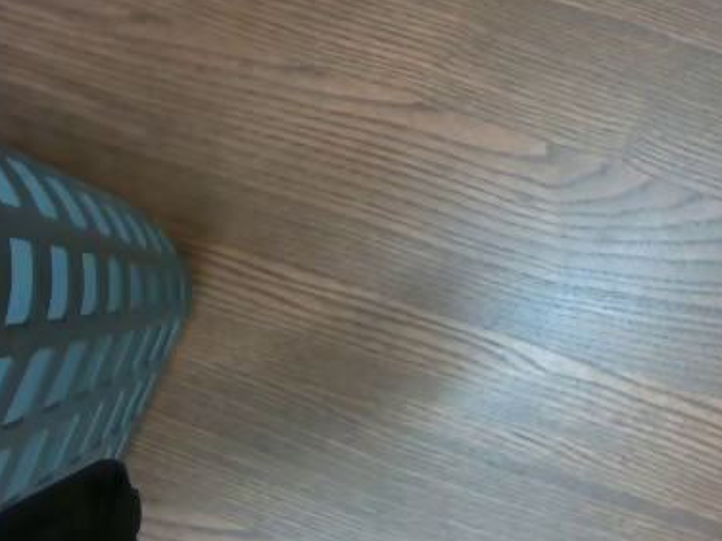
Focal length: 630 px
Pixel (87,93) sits 16.2 in from the camera.
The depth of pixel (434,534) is 14.9 in.
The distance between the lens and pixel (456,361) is 14.9 in.
